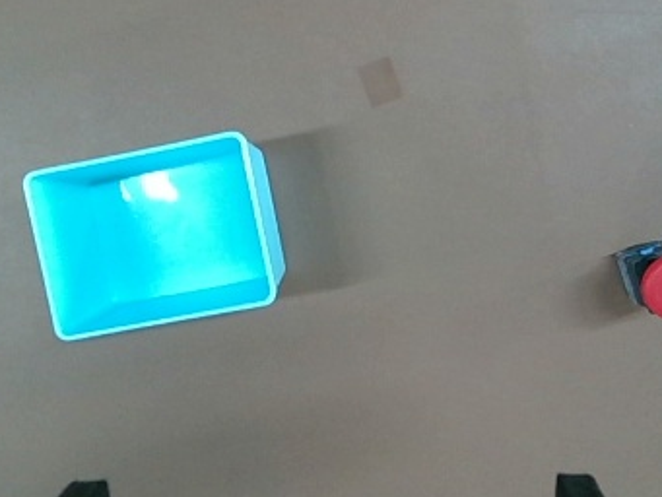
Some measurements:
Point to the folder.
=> I can't find the folder in this picture.
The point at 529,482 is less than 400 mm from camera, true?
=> Nope.
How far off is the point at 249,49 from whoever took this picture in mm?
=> Somewhere near 517 mm.
